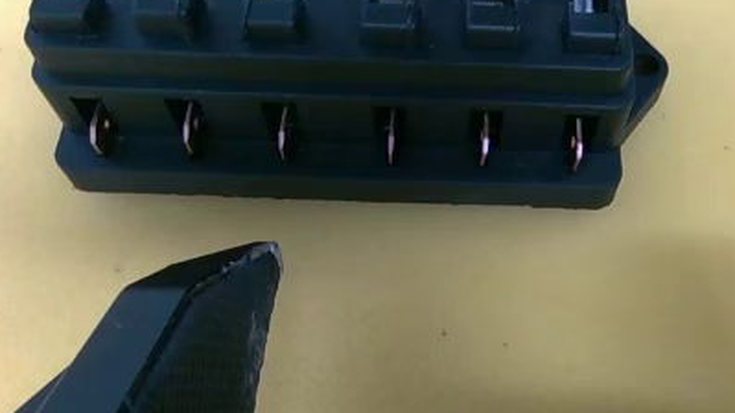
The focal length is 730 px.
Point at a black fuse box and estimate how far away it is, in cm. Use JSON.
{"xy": [284, 43], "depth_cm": 10.3}
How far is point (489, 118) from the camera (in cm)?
11.0
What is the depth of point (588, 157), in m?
0.116
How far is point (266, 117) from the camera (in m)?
0.111
